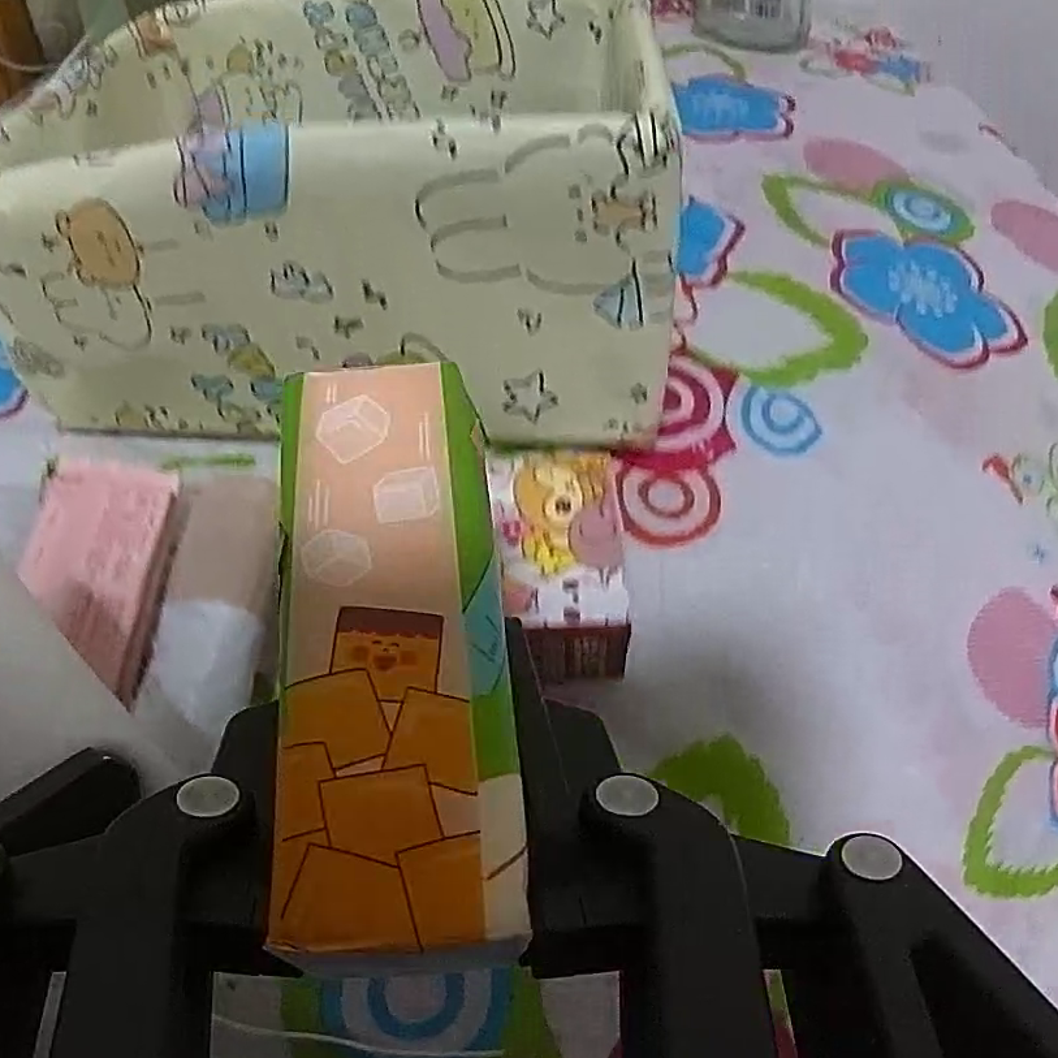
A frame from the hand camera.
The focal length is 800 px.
**Keeping the open fabric box near column 328, row 254 where it is, which way must the pink pack near column 107, row 566 be moved to reach it, right or left?
A: right B: left**
A

**To end up at the cartoon carton near column 569, row 560, should the orange-and-green pack near column 387, row 670 be nudged left or right?
A: left B: right**
B

**Is the orange-and-green pack near column 387, row 670 too wide for a parallel gripper with a 48 millimeters stroke?
A: No B: Yes**
A

**compared to the pink pack near column 107, row 566, is the orange-and-green pack near column 387, row 670 closer to or farther from the camera?
A: farther B: closer**
B

**Quick one: in the image, is the orange-and-green pack near column 387, row 670 down or up from the open fabric box near column 328, row 254?
A: up B: down**
B

